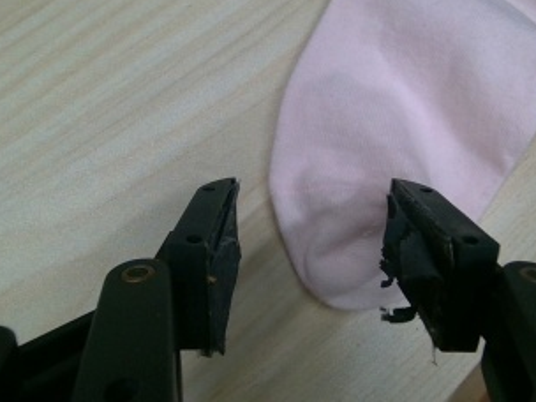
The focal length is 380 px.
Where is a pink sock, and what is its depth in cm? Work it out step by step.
Position in the image: (439, 60)
Opposite edges: (328, 10), (513, 162)
Span in pixels = √((513 - 328)² + (162 - 10)²) = 239 px
Real span ≈ 8.6 cm
Distance = focal length × real span / span in pixels = 380 × 8.6 / 239 = 13.7 cm
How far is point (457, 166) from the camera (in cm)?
13.3
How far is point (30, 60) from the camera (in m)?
0.126
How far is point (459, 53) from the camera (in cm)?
14.1
